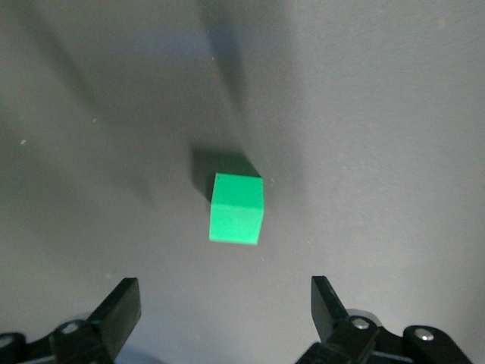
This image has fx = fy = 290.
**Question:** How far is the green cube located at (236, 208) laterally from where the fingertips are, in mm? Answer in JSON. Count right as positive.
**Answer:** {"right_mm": 5}

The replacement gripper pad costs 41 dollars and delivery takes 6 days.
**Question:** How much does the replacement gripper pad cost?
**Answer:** 41 dollars

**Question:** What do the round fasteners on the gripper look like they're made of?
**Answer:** They look like they're made of shiny metal.

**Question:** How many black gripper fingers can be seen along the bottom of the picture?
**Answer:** Two

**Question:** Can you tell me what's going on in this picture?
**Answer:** A bright green block sits on a plain grey surface, casting a dark shadow, with the black fingers of a gripper reaching in from the bottom corners.

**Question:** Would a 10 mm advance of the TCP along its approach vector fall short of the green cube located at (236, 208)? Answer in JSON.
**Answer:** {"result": true}

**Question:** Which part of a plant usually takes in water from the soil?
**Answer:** The roots

